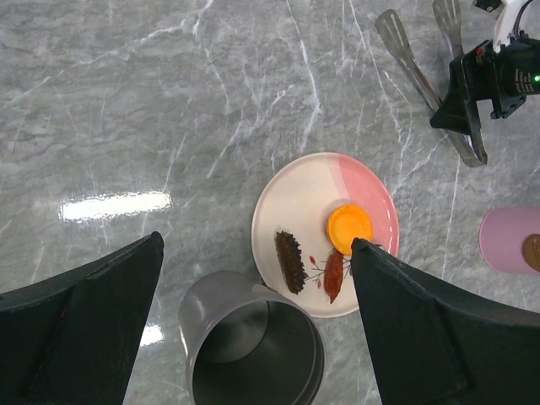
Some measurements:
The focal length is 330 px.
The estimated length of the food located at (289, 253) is 73 mm.
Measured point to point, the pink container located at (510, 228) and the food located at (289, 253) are 334 mm apart.
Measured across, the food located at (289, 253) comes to 25 mm.
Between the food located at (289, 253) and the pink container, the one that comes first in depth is the food.
